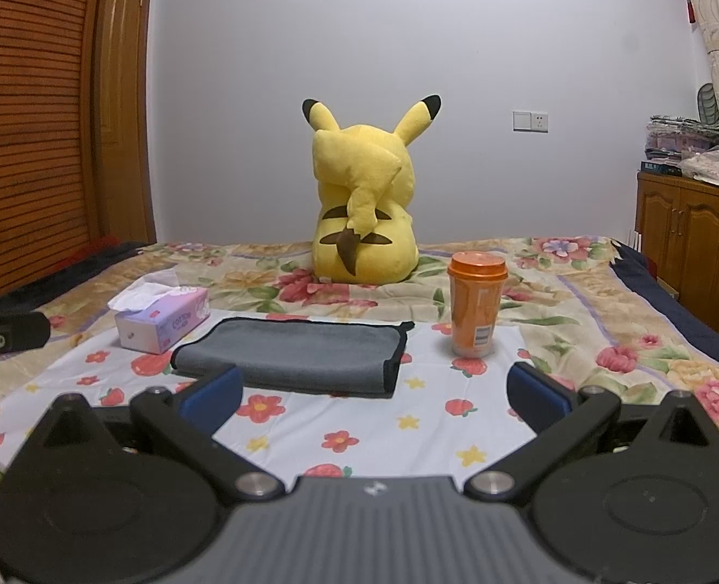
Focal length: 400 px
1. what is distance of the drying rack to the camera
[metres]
Not in this picture
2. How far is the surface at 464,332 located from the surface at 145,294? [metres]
Around 0.500 m
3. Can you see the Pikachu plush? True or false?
True
